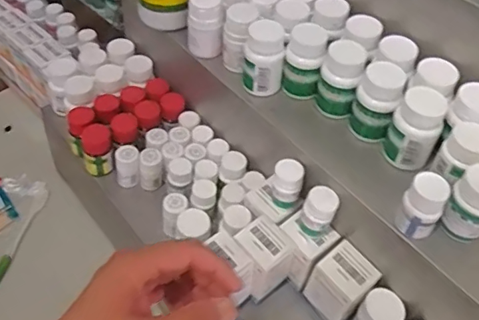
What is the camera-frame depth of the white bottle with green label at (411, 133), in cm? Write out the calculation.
Edge pixels: (434, 89), (395, 167)
True span parallel to the image plane ≈ 7.2 cm
Apparent span = √((434 - 395)² + (167 - 89)²) = 87 px
Focal length ≈ 500 px
Depth = focal length × true span / apparent span = 500 × 7.2 / 87 = 41.4 cm
